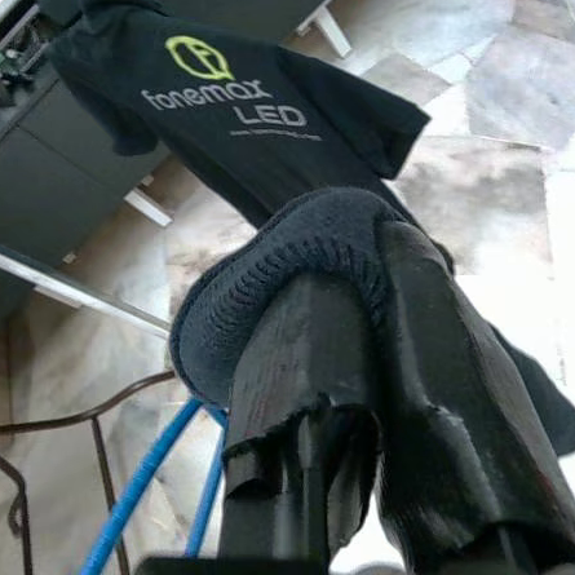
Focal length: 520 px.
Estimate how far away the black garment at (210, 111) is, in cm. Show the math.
Actual size ≈ 45.2 cm
Endpoints: (52, 46), (382, 182)
Size in the image = √((382 − 52)² + (182 − 46)²) = 357 px
Distance = focal length × actual size ÷ size in the image = 520 × 45.2 ÷ 357 = 65.8 cm
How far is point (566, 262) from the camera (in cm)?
91.9
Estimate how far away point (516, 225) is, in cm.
100.1
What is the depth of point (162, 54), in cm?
59.1
